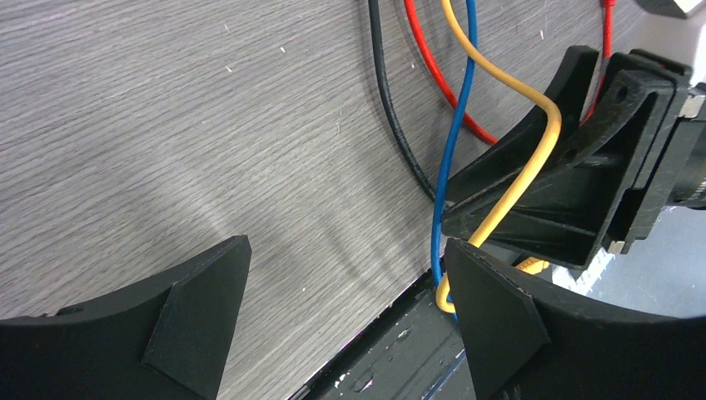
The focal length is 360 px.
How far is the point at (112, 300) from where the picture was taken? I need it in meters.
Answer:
Approximately 0.082 meters
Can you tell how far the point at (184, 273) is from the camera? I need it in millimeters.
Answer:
Approximately 101 millimeters
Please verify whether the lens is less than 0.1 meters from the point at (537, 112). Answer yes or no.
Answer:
No
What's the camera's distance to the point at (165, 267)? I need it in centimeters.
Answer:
Approximately 17.8 centimeters
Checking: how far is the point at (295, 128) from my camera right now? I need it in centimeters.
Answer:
Approximately 21.2 centimeters
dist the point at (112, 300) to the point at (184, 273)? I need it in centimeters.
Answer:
Approximately 2.1 centimeters
